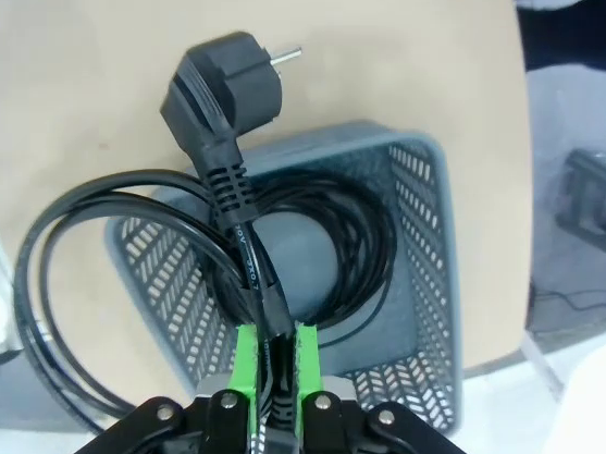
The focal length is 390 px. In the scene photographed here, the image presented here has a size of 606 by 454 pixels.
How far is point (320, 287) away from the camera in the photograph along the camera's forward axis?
0.40 metres

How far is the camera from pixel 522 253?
0.40 meters

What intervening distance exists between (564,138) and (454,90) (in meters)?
1.20

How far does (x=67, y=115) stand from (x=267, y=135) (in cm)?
19.6

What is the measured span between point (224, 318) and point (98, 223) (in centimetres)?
16.4

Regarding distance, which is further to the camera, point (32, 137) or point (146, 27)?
point (32, 137)

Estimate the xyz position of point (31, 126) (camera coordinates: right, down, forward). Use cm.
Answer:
(-27.4, -10.4, 32.4)

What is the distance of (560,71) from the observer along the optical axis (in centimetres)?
109.5

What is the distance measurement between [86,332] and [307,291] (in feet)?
0.91

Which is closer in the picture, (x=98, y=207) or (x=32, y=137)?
(x=98, y=207)

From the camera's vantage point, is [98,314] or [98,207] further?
[98,314]

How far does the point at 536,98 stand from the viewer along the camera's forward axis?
3.746 ft

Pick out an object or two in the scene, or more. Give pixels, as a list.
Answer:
- held cable (221, 248)

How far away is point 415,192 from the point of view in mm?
293

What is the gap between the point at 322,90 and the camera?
32.8 cm

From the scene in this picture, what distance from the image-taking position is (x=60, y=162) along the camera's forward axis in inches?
13.41

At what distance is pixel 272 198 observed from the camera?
0.33 meters

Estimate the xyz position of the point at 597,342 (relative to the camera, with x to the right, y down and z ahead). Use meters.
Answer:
(1.436, 0.542, 1.484)
